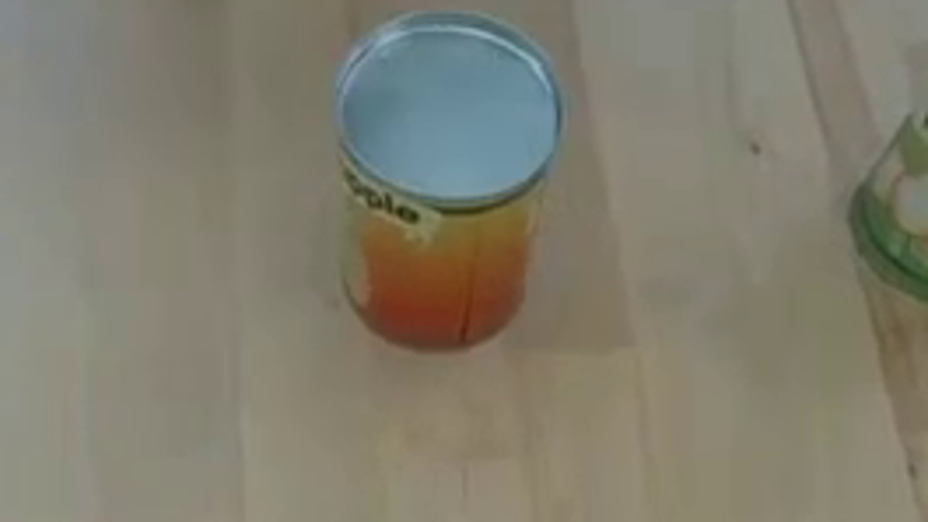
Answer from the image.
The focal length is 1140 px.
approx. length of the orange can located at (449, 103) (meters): 0.109
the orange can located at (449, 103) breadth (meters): 0.058
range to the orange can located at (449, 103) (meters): 0.334
